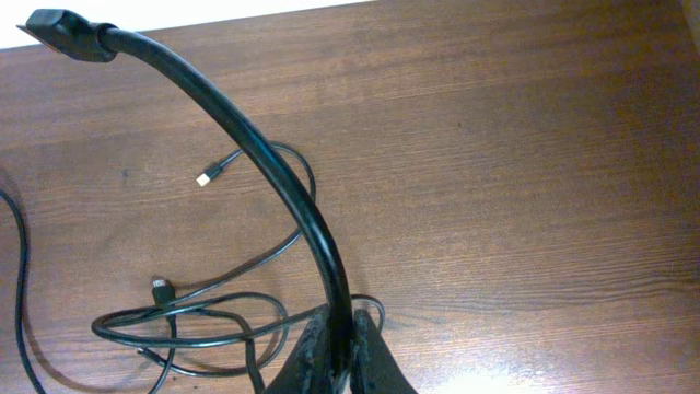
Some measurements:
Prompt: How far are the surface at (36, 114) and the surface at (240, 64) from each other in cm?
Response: Around 27.6 centimeters.

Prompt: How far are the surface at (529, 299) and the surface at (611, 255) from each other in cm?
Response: Around 10.9 centimeters.

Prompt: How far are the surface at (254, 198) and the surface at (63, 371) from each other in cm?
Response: Around 28.6 centimeters.

